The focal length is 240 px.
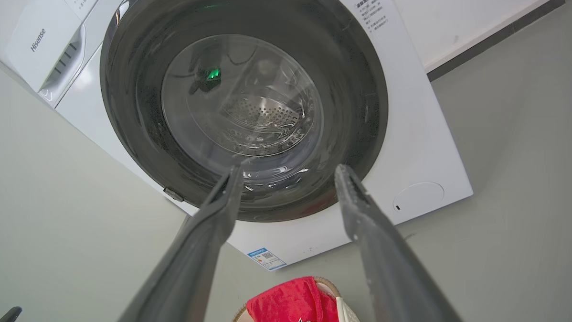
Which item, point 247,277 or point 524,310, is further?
point 247,277

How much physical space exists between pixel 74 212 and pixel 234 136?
109.8cm

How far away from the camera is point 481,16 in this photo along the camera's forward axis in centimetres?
80.4

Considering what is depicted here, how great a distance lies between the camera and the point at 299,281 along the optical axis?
51.5 centimetres

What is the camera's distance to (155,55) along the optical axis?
36.6cm

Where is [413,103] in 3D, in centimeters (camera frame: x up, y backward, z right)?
(10.3, -41.6, 22.6)

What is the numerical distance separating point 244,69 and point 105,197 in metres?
1.176

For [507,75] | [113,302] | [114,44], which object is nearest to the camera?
[114,44]

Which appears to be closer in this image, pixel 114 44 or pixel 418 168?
pixel 114 44

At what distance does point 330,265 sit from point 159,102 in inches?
24.23

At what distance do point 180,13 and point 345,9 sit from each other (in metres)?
0.225

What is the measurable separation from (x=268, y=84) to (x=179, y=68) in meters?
0.153

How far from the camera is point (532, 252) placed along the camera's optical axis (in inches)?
16.92

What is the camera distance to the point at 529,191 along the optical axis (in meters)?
0.502

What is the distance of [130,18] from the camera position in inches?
12.88

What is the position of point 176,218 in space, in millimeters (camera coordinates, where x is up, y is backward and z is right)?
(-353, -1435, -672)

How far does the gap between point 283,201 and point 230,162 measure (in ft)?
0.488

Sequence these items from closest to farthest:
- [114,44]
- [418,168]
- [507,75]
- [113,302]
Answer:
[114,44] < [418,168] < [507,75] < [113,302]

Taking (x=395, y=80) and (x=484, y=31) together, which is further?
(x=484, y=31)

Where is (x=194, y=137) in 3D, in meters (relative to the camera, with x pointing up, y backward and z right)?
(0.050, -0.492, -0.194)

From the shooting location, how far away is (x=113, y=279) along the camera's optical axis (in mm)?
1069

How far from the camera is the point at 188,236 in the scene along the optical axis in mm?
75

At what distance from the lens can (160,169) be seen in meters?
0.495
